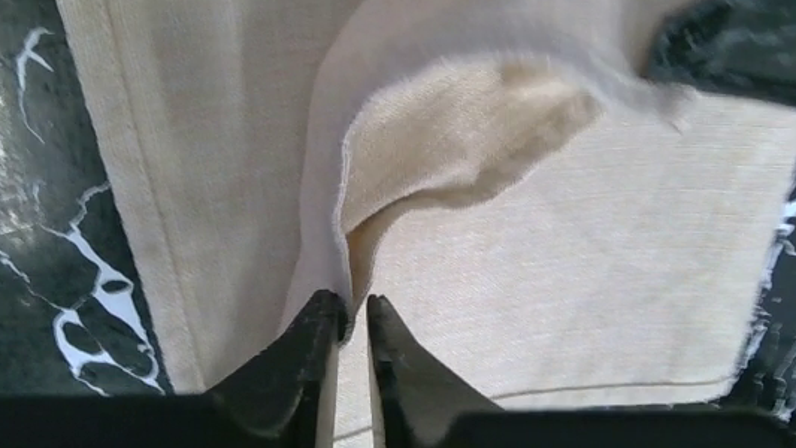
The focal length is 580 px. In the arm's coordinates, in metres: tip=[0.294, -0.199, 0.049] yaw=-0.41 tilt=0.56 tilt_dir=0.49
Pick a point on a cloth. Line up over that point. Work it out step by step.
Cloth: at (359, 79)
Where the gripper would land: (327, 264)
Gap right in the image ≈ 0.013 m
Gap up in the image ≈ 0.050 m
Image right, in the arm's axes = (cos(yaw), sin(yaw)) = (cos(-0.41), sin(-0.41)) = (0.917, -0.399)
Image up, in the arm's axes = (-sin(yaw), cos(yaw)) = (0.399, 0.917)
Move = gap right × image right + gap up × image up = 0.013 × (0.917, -0.399) + 0.050 × (0.399, 0.917) = (0.032, 0.041) m
Goal = tip + move = (0.294, -0.199) + (0.032, 0.041) = (0.326, -0.158) m
Length of the move = √(0.032² + 0.041²) = 0.052 m
Already lined up (within 0.02 m)? 0.052 ≥ 0.02, so no
